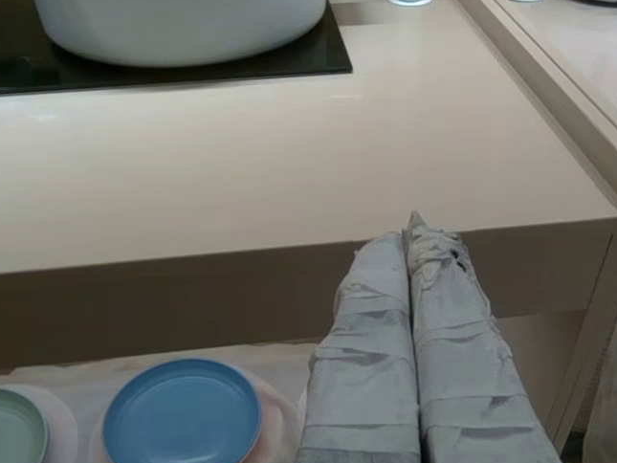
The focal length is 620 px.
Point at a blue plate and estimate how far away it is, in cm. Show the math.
Location: (181, 425)
Endpoints: (107, 454), (255, 395)
Size in the image = sqrt((255 - 107)**2 + (454 - 395)**2) = 159 px
Actual size ~ 18.9 cm
Depth = focal length * actual size / size in the image = 620 * 18.9 / 159 = 73.7 cm
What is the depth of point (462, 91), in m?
0.576
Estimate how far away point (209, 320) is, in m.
0.435
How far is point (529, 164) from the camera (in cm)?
47.8
